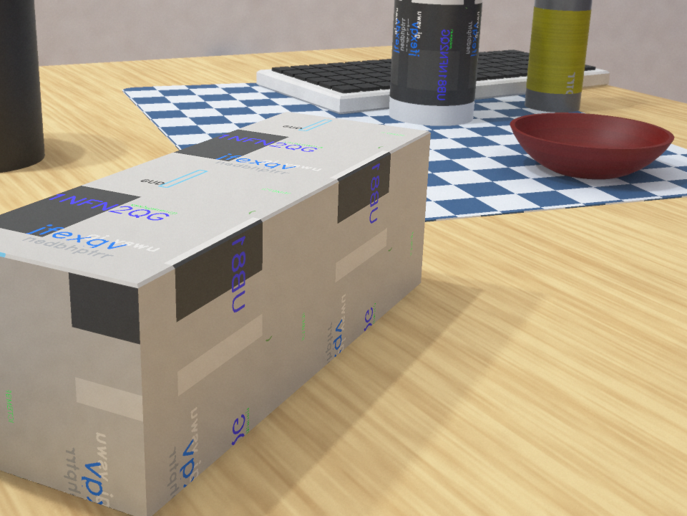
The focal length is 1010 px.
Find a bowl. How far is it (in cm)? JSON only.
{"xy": [591, 136], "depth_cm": 67.6}
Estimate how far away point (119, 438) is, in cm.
26.9
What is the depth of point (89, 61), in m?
3.032
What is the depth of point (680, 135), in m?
0.754
